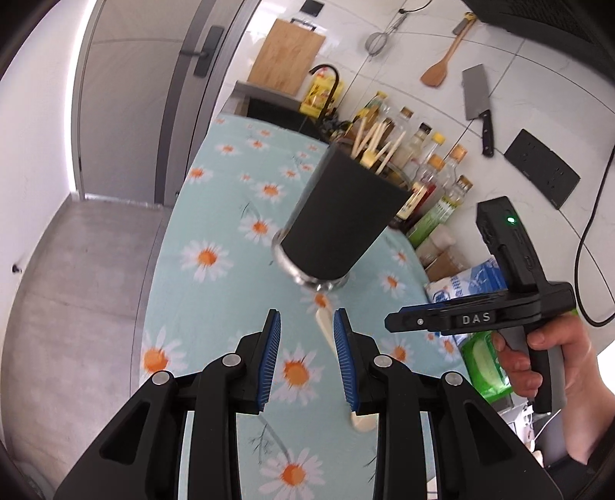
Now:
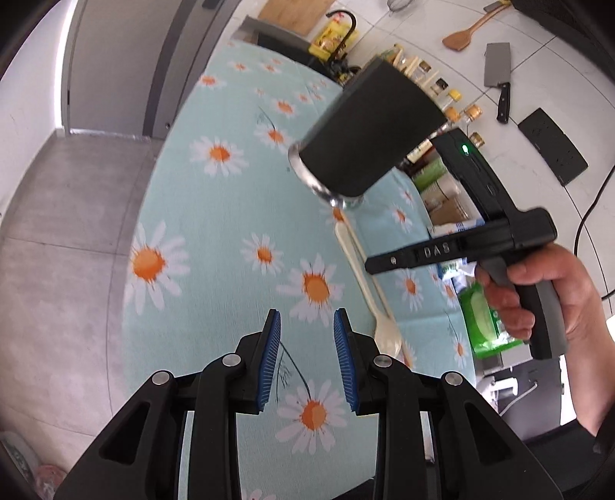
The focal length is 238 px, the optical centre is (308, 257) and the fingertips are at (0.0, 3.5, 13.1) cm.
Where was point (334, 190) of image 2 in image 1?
[314, 276]
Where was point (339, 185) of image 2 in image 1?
[321, 268]
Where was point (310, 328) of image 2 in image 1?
[289, 407]
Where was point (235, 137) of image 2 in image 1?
[221, 237]
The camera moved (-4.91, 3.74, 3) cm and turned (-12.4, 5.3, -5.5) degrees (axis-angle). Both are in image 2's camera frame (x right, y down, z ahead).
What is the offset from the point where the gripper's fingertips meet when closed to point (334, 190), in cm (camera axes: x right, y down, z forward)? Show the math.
Same point in image 1: (314, 276)
Lens distortion: small
With the camera's turn undone = (314, 276) rotated by (12.4, -5.3, 5.5) degrees = (293, 224)
Parallax in x = 293 - 334 = -41 px
Pixels from centre = 293 - 308 = -15 px
Depth = (focal length * move right - pixels from centre * move ahead) / parallax = (238 * (-4.91) - (-15) * 3) / (-41) = (-1168.58 - (-45)) / (-41) = -1123.58 / (-41) = 27.4 cm
Right of the camera: about 3.0 cm
Down from the camera: about -8.0 cm
From the fingertips = (right, down, depth) - fingertips = (3.0, -8.0, 27.4) - (0.0, 3.5, 13.1) = (3.0, -11.5, 14.3) cm
Between the fingers? no
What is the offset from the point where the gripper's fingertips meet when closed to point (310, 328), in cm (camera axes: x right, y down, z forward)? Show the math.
Same point in image 1: (289, 407)
Lens distortion: too large to triangulate
Depth: about 18.3 cm
Right of the camera: about 0.1 cm
Down from the camera: about 5.6 cm
From the fingertips = (right, down, depth) - fingertips = (0.1, 5.6, 18.3) - (0.0, 3.5, 13.1) = (0.1, 2.1, 5.2) cm
Between the fingers? no
